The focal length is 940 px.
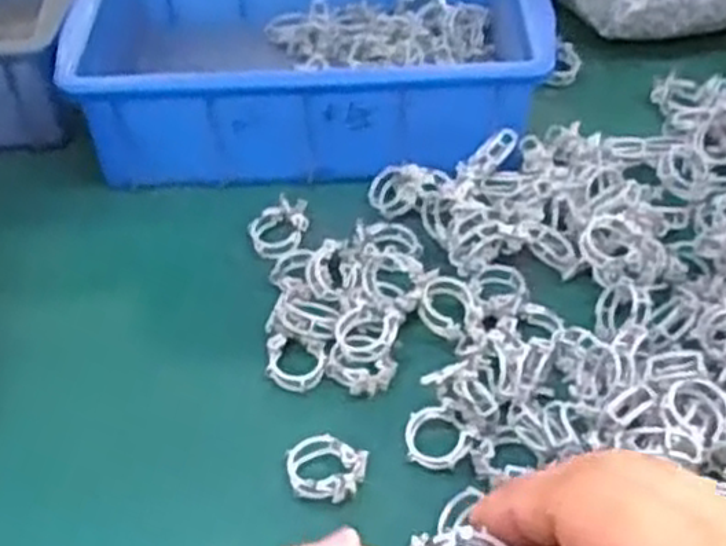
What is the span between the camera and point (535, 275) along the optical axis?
1.466 feet

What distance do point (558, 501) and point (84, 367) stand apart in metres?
0.26

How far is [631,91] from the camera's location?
551mm

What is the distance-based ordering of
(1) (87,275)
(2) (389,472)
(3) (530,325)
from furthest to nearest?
1. (1) (87,275)
2. (3) (530,325)
3. (2) (389,472)

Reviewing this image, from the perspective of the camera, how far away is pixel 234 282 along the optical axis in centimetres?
44.8

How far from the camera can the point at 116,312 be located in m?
0.44

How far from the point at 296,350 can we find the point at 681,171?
0.21 m

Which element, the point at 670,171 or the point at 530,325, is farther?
the point at 670,171

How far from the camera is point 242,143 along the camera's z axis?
0.48m

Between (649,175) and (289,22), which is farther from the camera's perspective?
(289,22)

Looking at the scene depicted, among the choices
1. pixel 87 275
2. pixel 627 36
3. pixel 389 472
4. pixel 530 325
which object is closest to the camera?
pixel 389 472

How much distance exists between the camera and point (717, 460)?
34.0 centimetres

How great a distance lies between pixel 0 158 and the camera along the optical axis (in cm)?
51.9

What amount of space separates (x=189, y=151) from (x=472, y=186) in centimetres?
14.6

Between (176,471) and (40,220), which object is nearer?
(176,471)

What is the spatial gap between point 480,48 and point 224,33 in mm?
167

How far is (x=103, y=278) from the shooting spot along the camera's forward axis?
46.1 centimetres

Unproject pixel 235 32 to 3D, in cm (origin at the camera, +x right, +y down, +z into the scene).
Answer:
(-8.2, -15.5, 60.4)

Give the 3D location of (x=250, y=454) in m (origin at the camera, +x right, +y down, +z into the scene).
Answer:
(-0.046, 0.074, 0.381)

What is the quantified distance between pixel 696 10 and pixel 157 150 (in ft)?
1.01

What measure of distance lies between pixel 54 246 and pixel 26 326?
0.06 metres

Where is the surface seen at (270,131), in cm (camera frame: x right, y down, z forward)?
(-4.7, -7.1, 47.3)

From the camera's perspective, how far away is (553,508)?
222 mm
